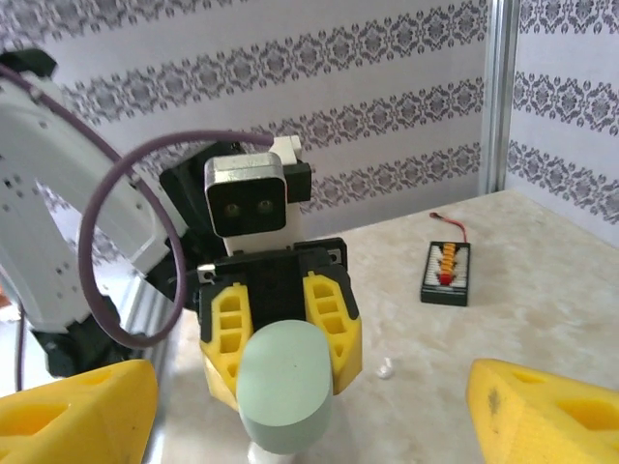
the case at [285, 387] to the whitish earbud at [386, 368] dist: 349 mm
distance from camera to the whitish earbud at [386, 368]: 471 mm
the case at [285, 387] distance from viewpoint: 154 mm
